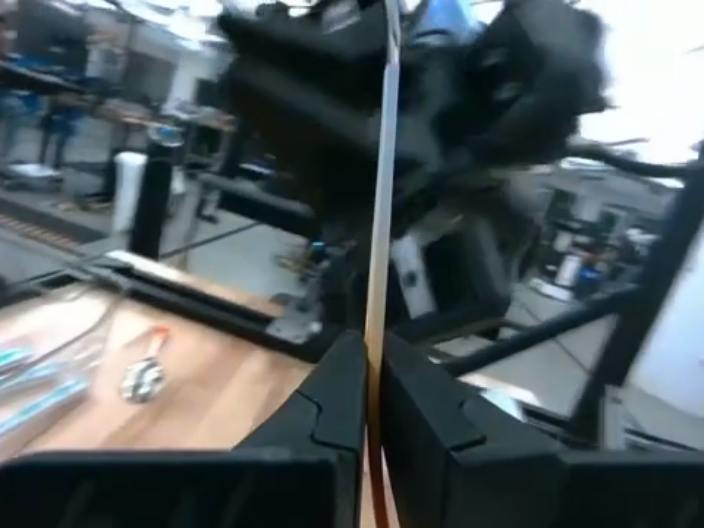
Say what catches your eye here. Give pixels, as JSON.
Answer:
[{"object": "orange-handled spoon", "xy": [385, 175]}]

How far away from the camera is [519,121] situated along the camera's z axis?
0.625 feet

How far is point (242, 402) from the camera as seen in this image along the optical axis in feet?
1.654

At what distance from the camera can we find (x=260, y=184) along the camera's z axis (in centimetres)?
106.7

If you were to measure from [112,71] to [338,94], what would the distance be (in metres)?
5.011

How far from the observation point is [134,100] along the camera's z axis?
449.0 cm

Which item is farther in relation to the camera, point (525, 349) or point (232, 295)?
point (232, 295)

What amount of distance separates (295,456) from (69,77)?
4.731 m

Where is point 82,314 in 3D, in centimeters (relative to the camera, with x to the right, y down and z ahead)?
(-32.8, 6.2, 55.9)

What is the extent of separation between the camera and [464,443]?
6.0 cm

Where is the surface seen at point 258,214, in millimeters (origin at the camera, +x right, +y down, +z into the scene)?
(-203, -106, 1022)

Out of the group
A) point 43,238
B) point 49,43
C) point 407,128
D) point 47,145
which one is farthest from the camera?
point 47,145

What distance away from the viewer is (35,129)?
4079 millimetres

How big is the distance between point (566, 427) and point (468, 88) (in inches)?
23.28

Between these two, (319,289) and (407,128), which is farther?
(319,289)

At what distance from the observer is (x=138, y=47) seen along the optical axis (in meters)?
4.409

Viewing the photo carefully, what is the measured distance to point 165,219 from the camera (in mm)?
1884

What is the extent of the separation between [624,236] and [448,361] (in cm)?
379.3
